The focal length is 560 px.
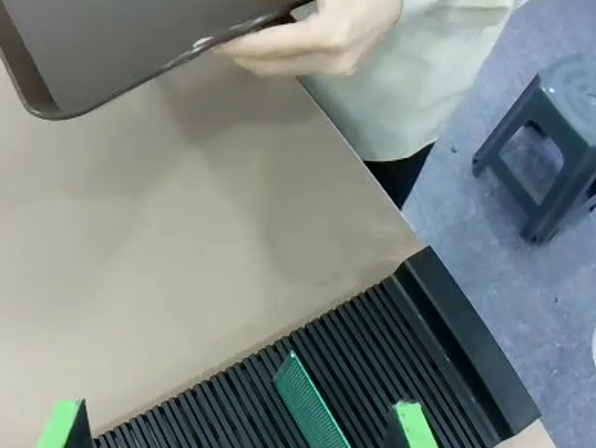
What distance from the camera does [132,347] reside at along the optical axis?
482 mm

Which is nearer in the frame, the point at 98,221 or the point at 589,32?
the point at 98,221

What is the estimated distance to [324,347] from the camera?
0.467 metres

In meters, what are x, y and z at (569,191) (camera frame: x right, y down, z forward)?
(0.690, -0.091, 1.283)

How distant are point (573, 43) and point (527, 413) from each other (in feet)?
5.870

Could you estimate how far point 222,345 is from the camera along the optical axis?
1.592 feet

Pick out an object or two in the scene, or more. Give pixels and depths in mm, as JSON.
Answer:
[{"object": "grey stool", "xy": [558, 132], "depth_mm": 1260}, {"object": "rack", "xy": [428, 341], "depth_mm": 470}]

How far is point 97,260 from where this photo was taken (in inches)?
20.44

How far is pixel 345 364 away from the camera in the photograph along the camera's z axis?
46.1 centimetres

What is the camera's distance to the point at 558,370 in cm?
130.8

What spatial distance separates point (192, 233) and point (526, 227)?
1.193 m

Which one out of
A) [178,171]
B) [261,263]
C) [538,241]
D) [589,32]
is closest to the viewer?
[261,263]

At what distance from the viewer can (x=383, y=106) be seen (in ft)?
2.028

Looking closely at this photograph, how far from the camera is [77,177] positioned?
560 mm

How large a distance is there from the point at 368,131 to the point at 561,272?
3.393ft

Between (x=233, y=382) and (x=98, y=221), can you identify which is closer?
(x=233, y=382)

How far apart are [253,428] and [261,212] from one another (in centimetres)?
21.1

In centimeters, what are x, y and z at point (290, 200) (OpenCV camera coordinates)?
(-0.7, -2.4, 54.9)
